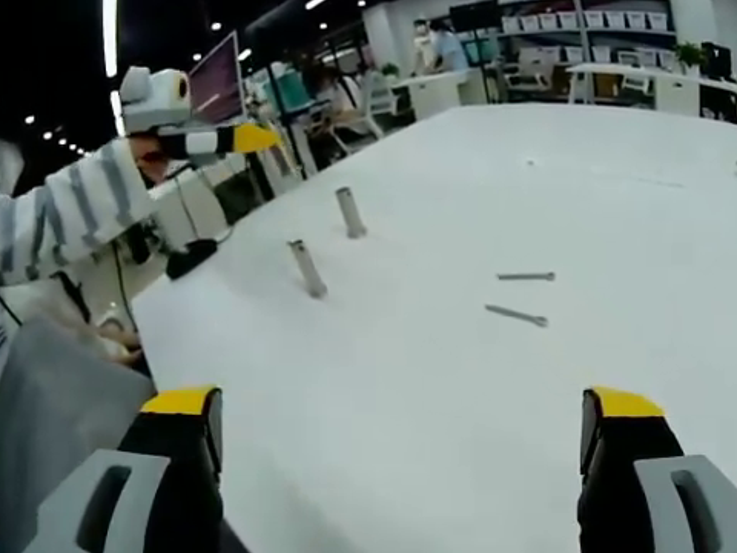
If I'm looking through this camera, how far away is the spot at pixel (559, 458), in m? The depth is 0.139 meters.
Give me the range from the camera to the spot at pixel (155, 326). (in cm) Close to 38.8 centimeters.
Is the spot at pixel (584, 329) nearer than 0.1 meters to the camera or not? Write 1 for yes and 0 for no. 0
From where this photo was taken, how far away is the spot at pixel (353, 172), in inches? Looks like 26.3 inches.
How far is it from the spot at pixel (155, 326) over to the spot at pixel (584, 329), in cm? They're about 49.8 centimeters apart.
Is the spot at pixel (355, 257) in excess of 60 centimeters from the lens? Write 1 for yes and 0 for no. 0
